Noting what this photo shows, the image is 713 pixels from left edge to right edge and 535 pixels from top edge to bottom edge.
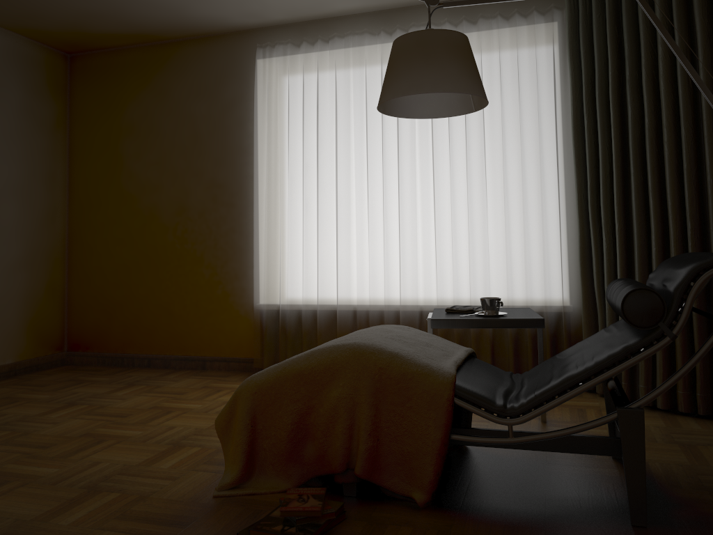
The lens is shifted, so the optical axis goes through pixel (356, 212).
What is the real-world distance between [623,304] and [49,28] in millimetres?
4238

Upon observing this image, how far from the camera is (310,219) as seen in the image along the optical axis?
418 centimetres

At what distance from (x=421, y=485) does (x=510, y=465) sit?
1.78 feet

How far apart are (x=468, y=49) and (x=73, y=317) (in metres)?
3.88

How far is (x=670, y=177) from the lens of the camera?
3050mm

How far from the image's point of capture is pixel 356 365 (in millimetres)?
2104

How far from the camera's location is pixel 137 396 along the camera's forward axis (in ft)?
12.0

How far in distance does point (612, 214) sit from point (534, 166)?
0.59 meters

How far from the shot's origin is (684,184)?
306 centimetres

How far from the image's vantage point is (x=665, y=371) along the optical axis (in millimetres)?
3044

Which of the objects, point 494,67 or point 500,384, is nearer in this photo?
point 500,384

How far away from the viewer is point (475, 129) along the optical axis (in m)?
3.88

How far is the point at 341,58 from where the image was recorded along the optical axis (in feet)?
13.7

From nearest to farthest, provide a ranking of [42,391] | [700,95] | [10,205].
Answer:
[700,95] < [42,391] < [10,205]

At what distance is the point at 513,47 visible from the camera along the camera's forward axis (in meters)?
3.85

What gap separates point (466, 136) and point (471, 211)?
1.54ft

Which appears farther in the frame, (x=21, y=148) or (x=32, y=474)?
(x=21, y=148)

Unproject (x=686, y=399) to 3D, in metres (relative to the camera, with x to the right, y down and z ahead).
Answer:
(1.59, 0.90, 2.97)

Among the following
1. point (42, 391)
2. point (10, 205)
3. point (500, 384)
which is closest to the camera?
point (500, 384)

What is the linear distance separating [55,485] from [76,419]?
0.98 meters

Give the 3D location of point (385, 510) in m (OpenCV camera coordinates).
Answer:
(0.09, 0.95, 1.97)

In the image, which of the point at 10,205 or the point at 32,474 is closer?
the point at 32,474

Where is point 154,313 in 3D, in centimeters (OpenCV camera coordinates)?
(-152, 76, 461)
